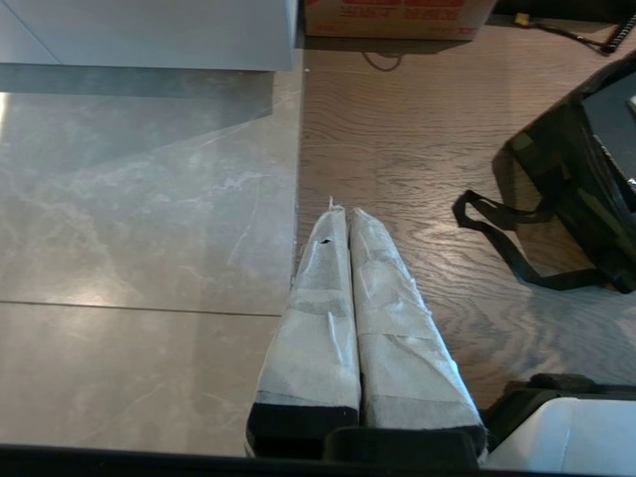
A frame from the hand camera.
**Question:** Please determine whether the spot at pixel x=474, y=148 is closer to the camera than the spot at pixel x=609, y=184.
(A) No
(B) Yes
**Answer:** (A) No

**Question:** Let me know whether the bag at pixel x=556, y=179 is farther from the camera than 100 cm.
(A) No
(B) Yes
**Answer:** (A) No

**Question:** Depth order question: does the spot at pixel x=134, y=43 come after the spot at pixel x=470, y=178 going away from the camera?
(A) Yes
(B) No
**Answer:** (B) No

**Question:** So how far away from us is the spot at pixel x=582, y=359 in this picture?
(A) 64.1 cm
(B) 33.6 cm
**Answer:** (A) 64.1 cm

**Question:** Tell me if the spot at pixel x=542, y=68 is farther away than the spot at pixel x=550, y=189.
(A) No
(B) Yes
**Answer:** (B) Yes

